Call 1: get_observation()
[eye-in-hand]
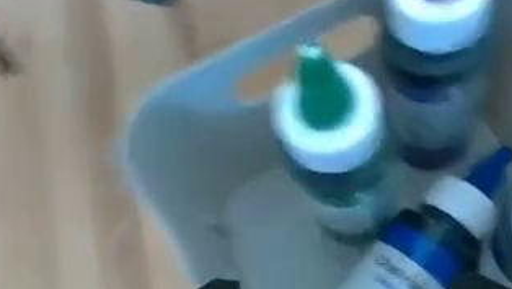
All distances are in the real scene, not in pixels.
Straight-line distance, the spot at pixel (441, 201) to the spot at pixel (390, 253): 1.0 in.
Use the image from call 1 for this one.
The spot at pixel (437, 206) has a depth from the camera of 6.8 in.
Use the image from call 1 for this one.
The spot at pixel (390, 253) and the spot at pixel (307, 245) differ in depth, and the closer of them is the spot at pixel (390, 253).
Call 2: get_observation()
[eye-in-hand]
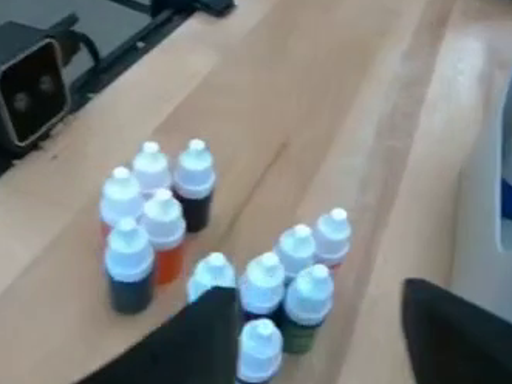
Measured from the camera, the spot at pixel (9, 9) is 72.0 in away.
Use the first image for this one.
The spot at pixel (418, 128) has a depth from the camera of 7.4 in.
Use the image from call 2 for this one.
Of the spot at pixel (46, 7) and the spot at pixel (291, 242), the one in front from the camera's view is the spot at pixel (291, 242).
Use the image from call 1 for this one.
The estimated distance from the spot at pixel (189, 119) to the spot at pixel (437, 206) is 3.7 in.
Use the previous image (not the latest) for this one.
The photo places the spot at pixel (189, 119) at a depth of 7.7 in.
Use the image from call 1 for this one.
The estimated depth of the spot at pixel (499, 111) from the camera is 8.2 in.
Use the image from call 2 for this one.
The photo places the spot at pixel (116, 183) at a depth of 7.8 in.
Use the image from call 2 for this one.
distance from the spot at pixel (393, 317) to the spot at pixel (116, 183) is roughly 5.4 in
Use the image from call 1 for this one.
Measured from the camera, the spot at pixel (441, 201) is 6.9 in away.
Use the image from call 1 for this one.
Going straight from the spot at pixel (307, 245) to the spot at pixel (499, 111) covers 3.8 in.
